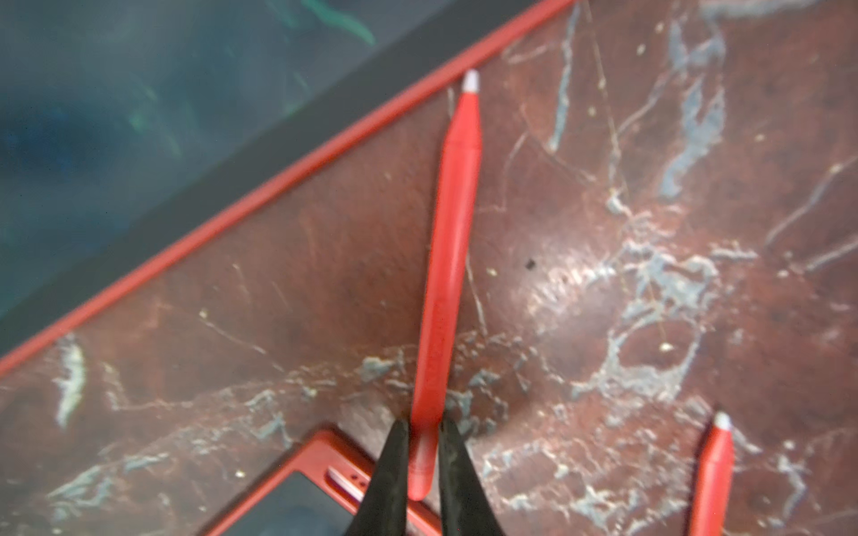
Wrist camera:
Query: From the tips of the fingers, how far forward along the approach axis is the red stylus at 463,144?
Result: ~12 mm
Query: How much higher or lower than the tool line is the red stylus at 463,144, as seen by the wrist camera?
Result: up: 80 mm
